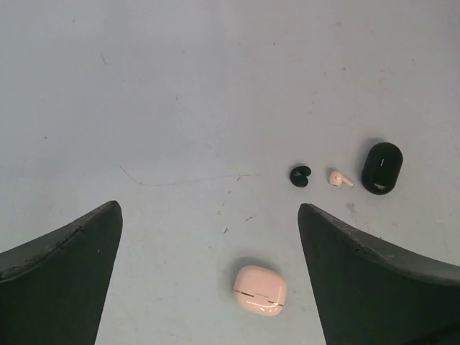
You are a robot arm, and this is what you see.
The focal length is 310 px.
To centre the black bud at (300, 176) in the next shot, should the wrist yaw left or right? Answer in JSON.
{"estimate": "right"}
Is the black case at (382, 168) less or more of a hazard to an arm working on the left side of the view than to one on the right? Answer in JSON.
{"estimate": "less"}
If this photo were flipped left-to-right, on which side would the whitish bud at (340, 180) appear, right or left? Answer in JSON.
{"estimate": "left"}
